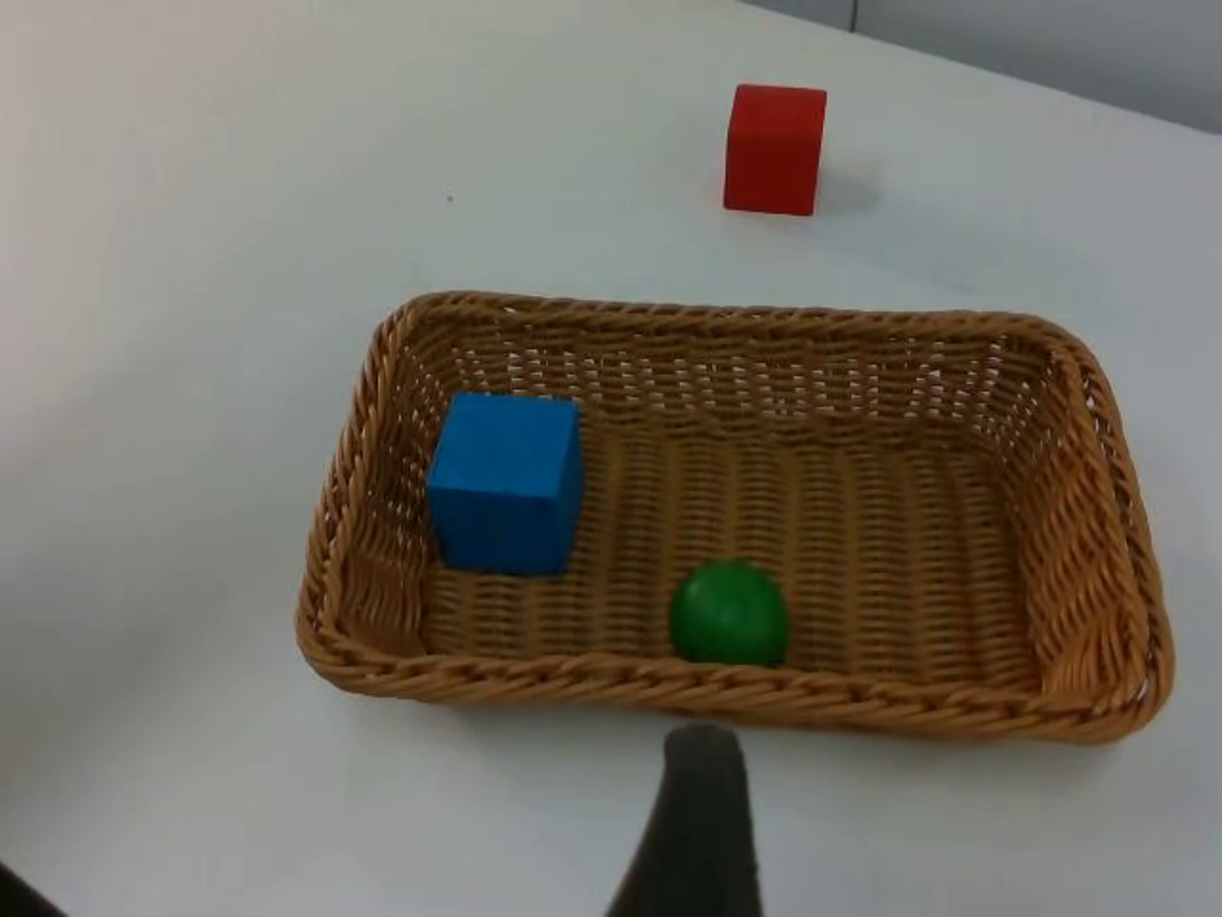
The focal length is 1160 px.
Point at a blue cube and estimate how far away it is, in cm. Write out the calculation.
Location: (506, 484)
Edge pixels: (499, 572), (509, 399)
Size in the image = √((509 − 499)² + (572 − 399)²) = 173 px
Actual size ≈ 6.9 cm
Depth = focal length × actual size / size in the image = 1160 × 6.9 / 173 = 46.3 cm
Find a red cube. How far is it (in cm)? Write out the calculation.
Location: (778, 146)
Edge pixels: (767, 213), (780, 86)
Size in the image = √((780 − 767)² + (213 − 86)²) = 128 px
Actual size ≈ 6.7 cm
Depth = focal length × actual size / size in the image = 1160 × 6.7 / 128 = 60.7 cm
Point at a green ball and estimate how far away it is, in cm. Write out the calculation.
Location: (726, 612)
Edge pixels: (673, 608), (787, 616)
Size in the image = √((787 − 673)² + (616 − 608)²) = 114 px
Actual size ≈ 4.1 cm
Depth = focal length × actual size / size in the image = 1160 × 4.1 / 114 = 41.7 cm
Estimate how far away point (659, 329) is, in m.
0.495
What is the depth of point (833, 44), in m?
0.763
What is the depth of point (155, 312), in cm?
60.0
